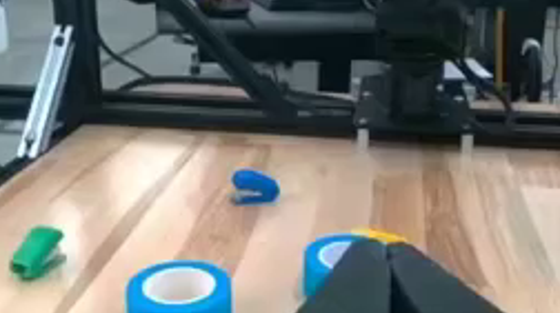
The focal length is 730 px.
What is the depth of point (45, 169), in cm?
65.4
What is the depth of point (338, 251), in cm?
47.4
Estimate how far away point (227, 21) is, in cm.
102.6
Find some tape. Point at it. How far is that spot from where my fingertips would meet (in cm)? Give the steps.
Where the fingertips would meet: pixel (388, 269), depth: about 10.9 cm
Tape: pixel (178, 289), depth: about 43.4 cm
Forward = object depth - fingertip depth = 43.4 - 10.9 = 32.5 cm
Right of the fingertips: about -9.4 cm
Down from the fingertips: about 6.8 cm
Straight-line distance = sqrt(forward^2 + right^2 + down^2) = sqrt(32.5^2 + (-9.4)^2 + 6.8^2) = 34.5 cm
